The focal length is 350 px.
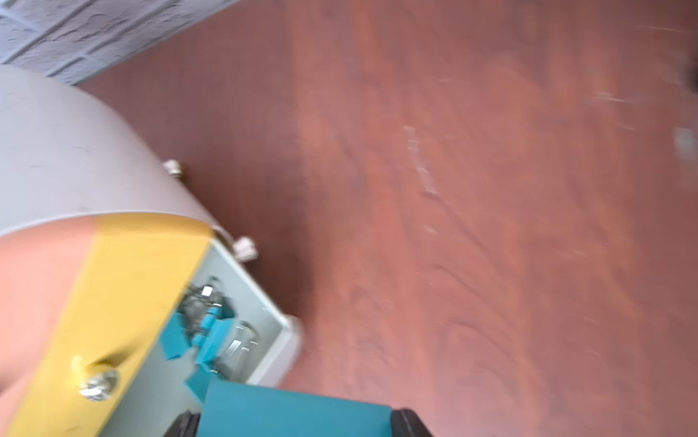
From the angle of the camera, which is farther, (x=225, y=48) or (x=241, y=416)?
(x=225, y=48)

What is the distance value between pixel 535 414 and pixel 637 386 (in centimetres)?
5.7

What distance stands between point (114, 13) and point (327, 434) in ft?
1.503

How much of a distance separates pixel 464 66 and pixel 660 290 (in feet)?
0.583

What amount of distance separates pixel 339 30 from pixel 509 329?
258mm

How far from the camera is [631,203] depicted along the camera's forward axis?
0.239 m

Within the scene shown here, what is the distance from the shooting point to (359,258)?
295mm

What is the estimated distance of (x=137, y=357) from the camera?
0.771 ft

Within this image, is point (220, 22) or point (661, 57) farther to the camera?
point (220, 22)

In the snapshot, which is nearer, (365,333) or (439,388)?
(439,388)

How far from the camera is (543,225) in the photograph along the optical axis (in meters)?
0.254

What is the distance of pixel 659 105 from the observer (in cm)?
23.7

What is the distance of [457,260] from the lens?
0.886 ft

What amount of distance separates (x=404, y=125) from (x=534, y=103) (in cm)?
8.6

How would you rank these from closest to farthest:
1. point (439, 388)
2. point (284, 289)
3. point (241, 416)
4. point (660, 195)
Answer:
point (241, 416) < point (660, 195) < point (439, 388) < point (284, 289)

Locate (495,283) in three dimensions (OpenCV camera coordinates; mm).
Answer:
(99, 42, 261)

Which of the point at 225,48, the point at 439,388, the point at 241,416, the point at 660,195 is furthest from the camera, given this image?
the point at 225,48

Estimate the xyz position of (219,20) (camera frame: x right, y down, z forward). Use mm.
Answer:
(-138, -194, 365)

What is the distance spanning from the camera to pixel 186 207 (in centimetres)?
22.1

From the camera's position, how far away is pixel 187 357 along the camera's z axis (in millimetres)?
320

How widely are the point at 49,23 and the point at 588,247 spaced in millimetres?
543

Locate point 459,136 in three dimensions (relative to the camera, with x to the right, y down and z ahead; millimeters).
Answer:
(78, -55, 275)

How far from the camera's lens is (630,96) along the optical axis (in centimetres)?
24.2
